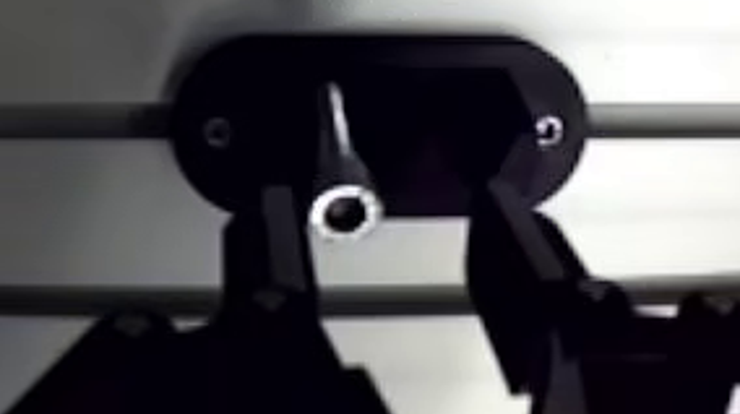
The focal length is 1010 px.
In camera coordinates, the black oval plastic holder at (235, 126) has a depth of 23.9cm.
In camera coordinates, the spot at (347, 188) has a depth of 19.9cm.
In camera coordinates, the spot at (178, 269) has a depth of 26.0cm.
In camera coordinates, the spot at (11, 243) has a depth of 25.2cm.
